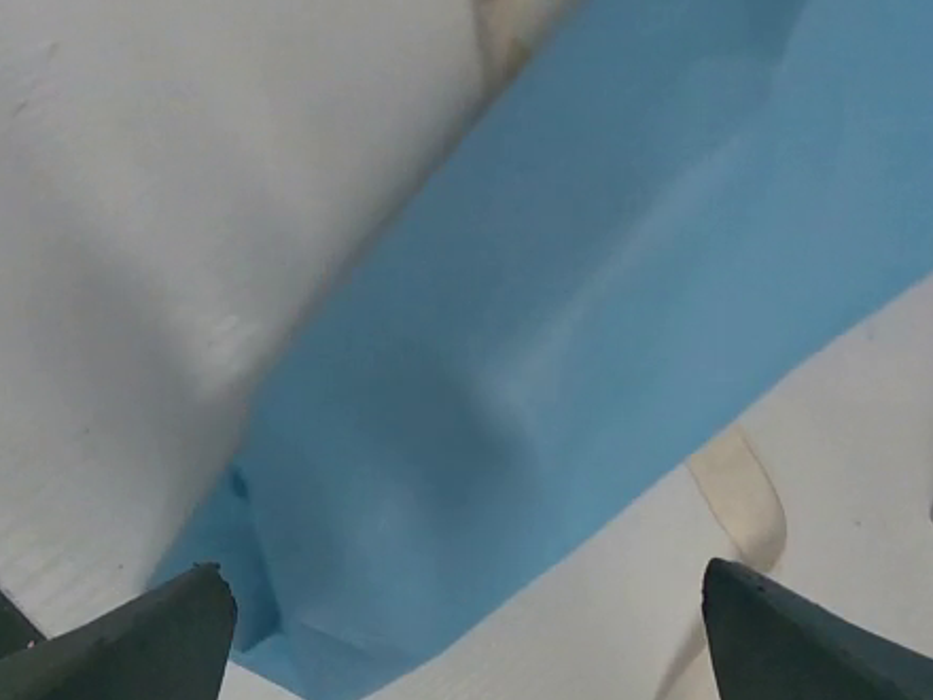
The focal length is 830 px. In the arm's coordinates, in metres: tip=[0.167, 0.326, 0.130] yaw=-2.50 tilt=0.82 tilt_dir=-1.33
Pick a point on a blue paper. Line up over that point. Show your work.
Blue paper: pixel (741, 151)
Spot straight below the gripper: (377, 516)
Gap right in the image ≈ 0.087 m
Gap up in the image ≈ 0.087 m
Image right, in the arm's axes = (cos(yaw), sin(yaw)) = (cos(-2.50), sin(-2.50)) = (-0.801, -0.598)
Image up, in the arm's axes = (-sin(yaw), cos(yaw)) = (0.598, -0.801)
Move = gap right · image right + gap up · image up = 0.087 · (-0.801, -0.598) + 0.087 · (0.598, -0.801) = (-0.018, -0.122) m
Goal = tip + move = (0.167, 0.326) + (-0.018, -0.122) = (0.149, 0.204) m
Distance to move = √((-0.018)² + (-0.122)²) = 0.123 m
Lined up already (within 0.02 m)? 0.123 ≥ 0.02, so no
